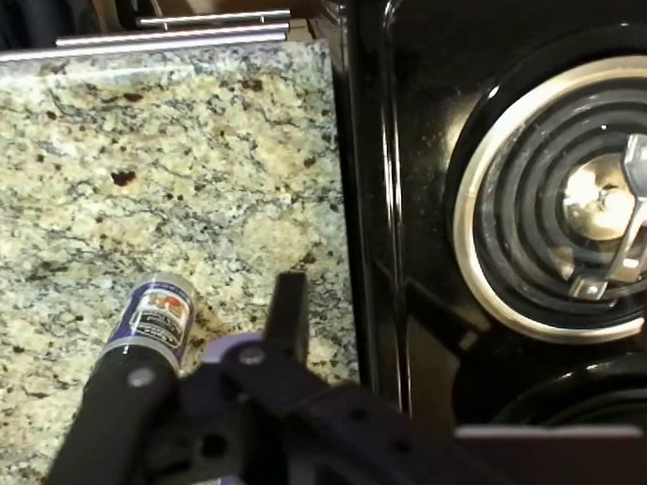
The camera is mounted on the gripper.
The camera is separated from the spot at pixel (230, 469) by 5 inches.
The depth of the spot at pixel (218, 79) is 15 inches.
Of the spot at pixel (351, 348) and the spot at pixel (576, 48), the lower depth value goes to the spot at pixel (576, 48).
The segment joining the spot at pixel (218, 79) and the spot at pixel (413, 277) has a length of 7 inches.
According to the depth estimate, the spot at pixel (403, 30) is 12 inches from the camera.
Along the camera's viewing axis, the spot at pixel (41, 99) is 15 inches out.
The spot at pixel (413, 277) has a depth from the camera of 15 inches.
